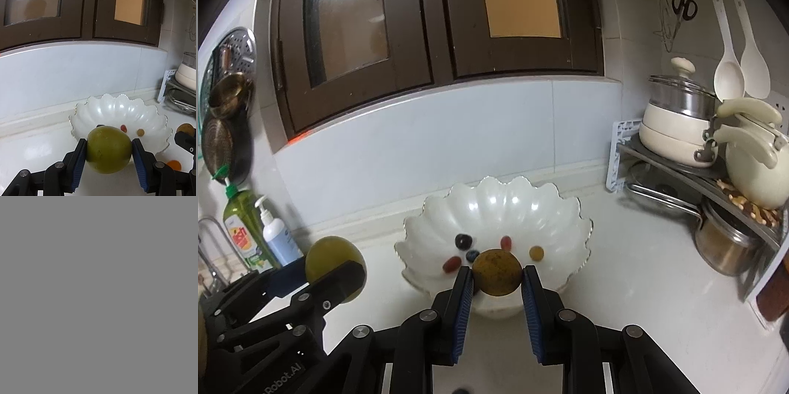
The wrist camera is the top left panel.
Would you say the white scalloped bowl at x=117, y=107 or the large green fruit at x=108, y=150 is farther from the camera?

white scalloped bowl

camera to the small orange fruit at x=174, y=165 distance pls
(Unit: m) A rough figure will do.

0.25

Jaw opening for the large green fruit at x=108, y=150 (m)? A rough figure will do.

0.04

